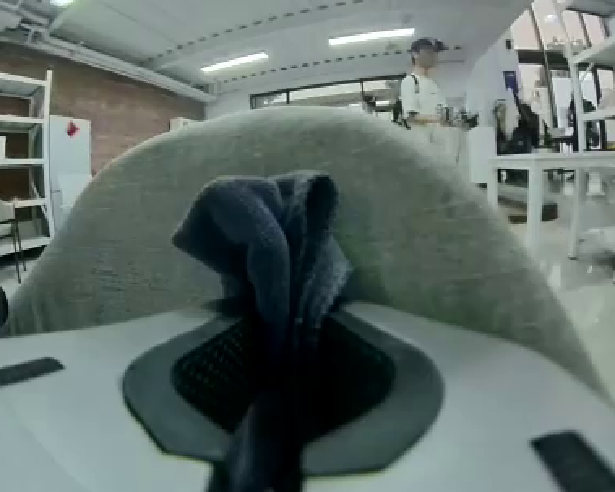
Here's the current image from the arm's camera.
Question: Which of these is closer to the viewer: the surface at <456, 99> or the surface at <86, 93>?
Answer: surface at <86, 93>

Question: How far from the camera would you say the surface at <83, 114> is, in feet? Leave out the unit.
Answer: 7.6

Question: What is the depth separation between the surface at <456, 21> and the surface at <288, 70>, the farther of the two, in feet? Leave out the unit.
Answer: 6.0

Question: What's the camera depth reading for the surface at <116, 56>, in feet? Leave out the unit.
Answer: 8.3

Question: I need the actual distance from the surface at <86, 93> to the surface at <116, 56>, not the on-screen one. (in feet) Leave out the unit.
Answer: 3.4

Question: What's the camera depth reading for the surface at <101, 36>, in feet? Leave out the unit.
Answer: 6.2

